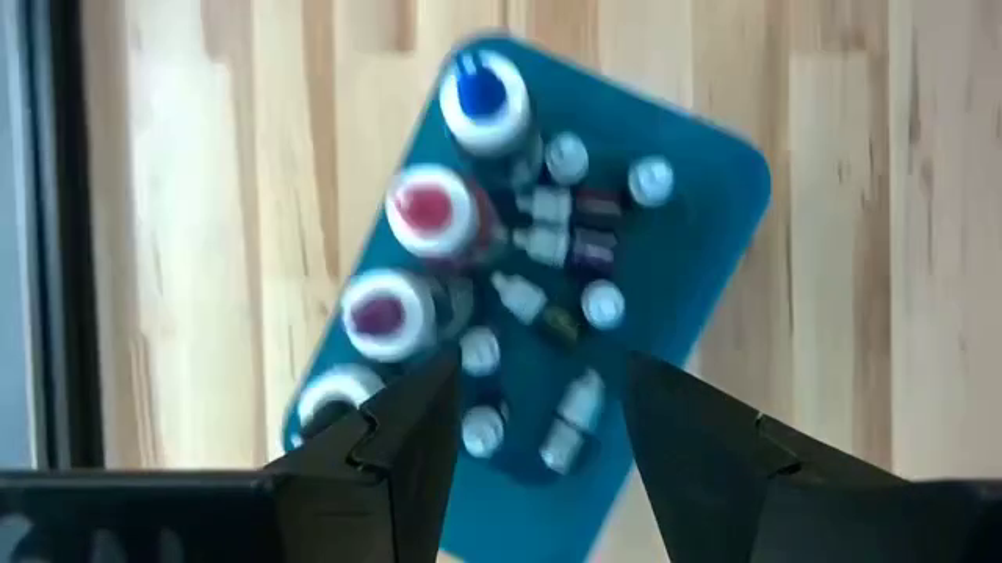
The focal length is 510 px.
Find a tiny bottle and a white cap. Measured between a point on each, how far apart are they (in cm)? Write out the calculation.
Tiny bottle: at (544, 315), depth ~ 23.7 cm
White cap: at (652, 174), depth ~ 20.1 cm
Difference in the image plane ~ 7.1 cm
Depth difference = 23.7 - 20.1 = 3.6 cm
Straight-line distance = sqrt(difference in the image plane**2 + depth difference**2) = sqrt(7.1**2 + 3.6**2) = 8.0 cm
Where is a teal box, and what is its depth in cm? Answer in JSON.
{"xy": [526, 515], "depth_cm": 22.3}
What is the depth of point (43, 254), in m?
0.261
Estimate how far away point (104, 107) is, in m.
0.271
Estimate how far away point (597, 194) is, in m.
0.220
